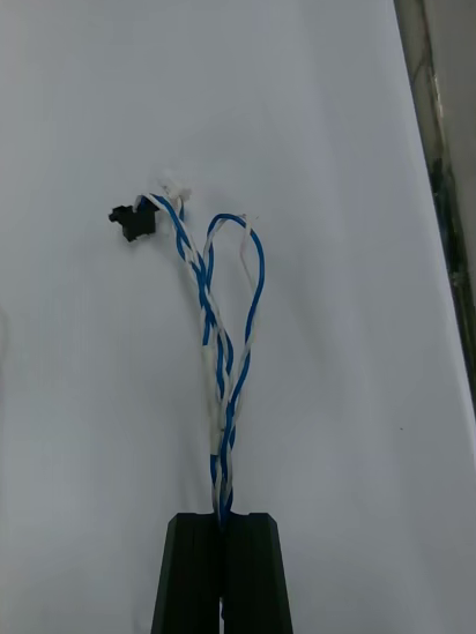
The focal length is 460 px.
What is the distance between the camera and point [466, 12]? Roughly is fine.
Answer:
0.10 m, roughly.
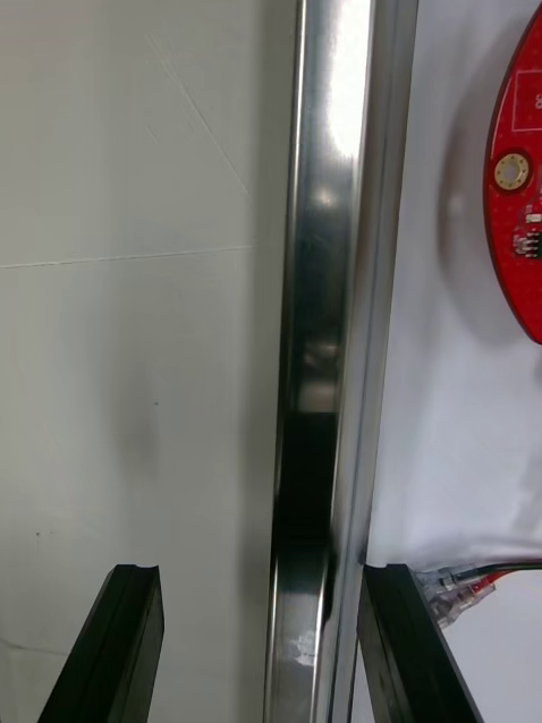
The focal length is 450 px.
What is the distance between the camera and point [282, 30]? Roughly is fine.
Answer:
0.09 m, roughly.
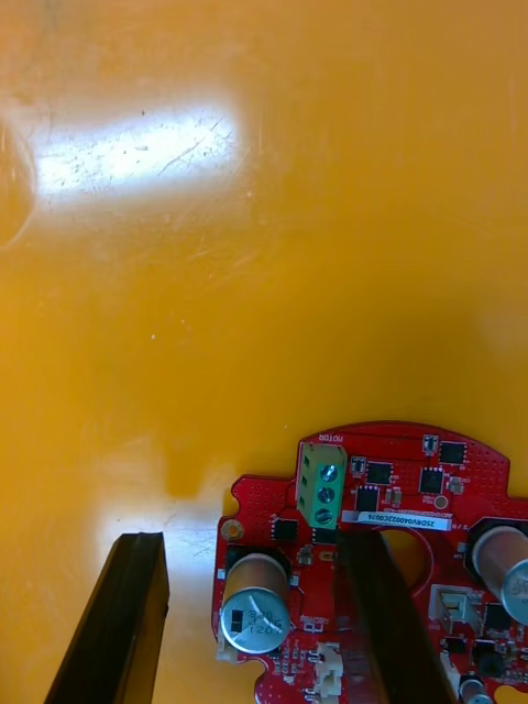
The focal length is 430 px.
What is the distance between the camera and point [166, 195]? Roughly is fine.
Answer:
0.10 m, roughly.
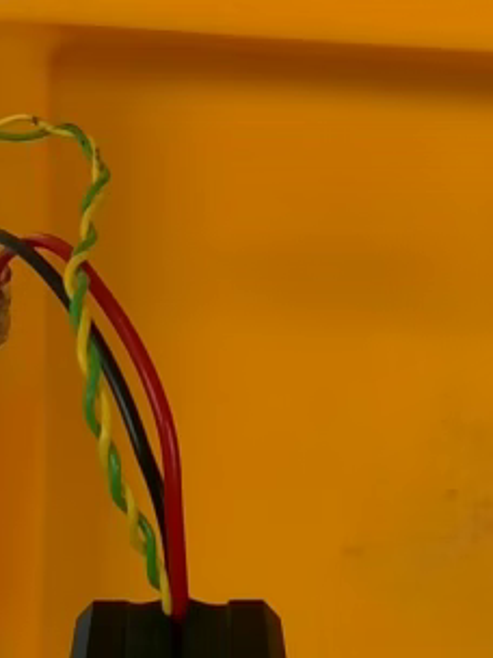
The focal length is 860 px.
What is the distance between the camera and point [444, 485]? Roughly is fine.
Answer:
0.28 m, roughly.
